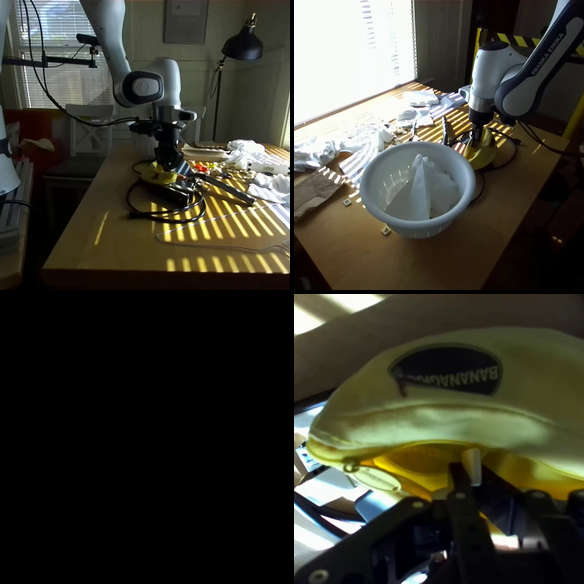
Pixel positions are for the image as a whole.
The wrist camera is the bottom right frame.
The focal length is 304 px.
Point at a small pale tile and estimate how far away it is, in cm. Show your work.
Location: (476, 466)
Opposite edges: (470, 448), (473, 486)
Size in pixels = sqrt((473 - 470)**2 + (486 - 448)**2) = 38 px
Actual size ~ 1.8 cm
Depth = focal length * actual size / size in pixels = 304 * 1.8 / 38 = 14.4 cm
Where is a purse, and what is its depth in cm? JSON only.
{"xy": [523, 373], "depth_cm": 12.6}
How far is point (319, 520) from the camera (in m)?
0.214
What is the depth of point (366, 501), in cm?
19.2
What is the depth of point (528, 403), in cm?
12.2
